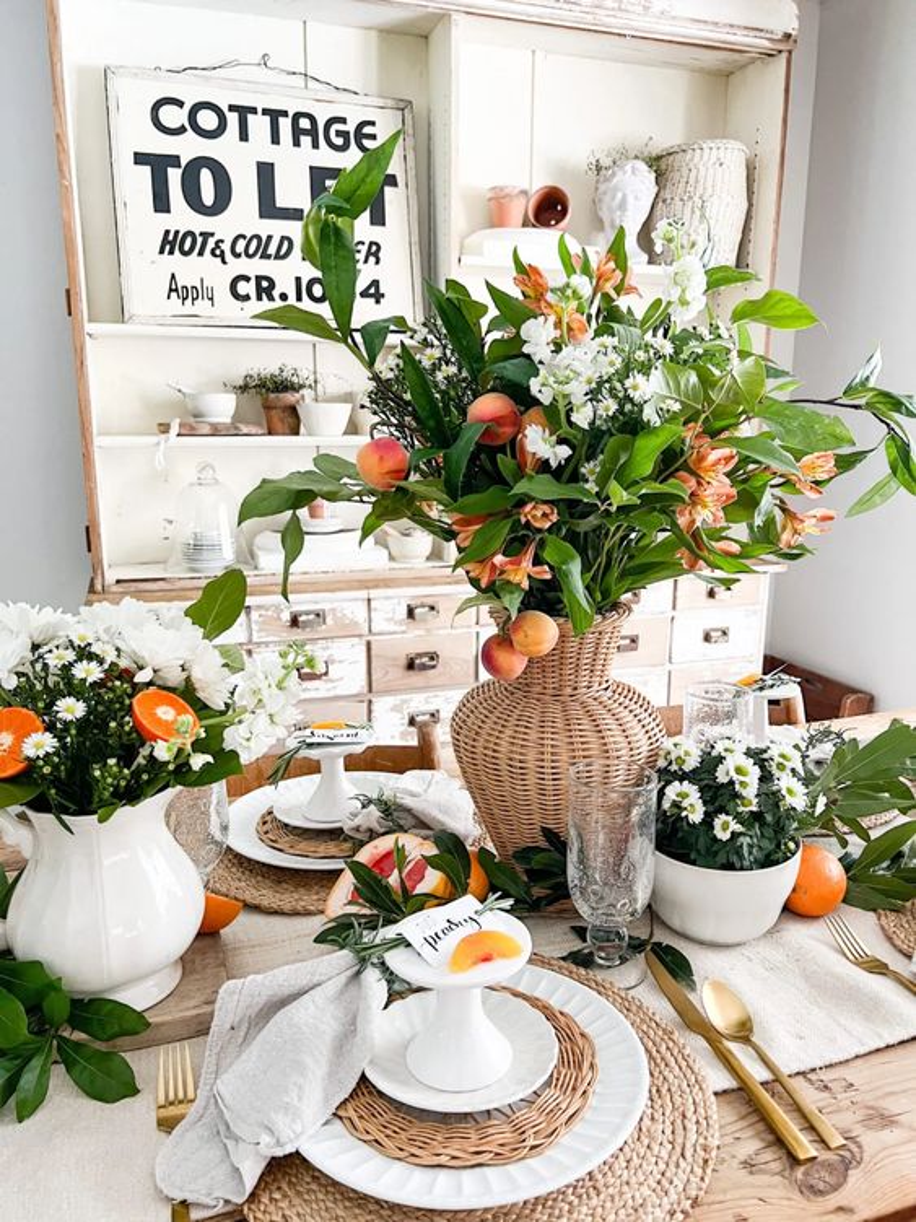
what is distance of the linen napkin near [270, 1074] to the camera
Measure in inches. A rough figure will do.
43 inches
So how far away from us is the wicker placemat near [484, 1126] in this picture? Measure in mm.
1079 millimeters
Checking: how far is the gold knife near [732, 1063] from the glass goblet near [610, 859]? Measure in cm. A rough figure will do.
21 centimeters
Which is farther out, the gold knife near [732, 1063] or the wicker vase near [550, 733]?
the wicker vase
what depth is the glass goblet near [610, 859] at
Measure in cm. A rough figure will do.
128 centimeters
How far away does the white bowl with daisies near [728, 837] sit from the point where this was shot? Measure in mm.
1321 millimeters
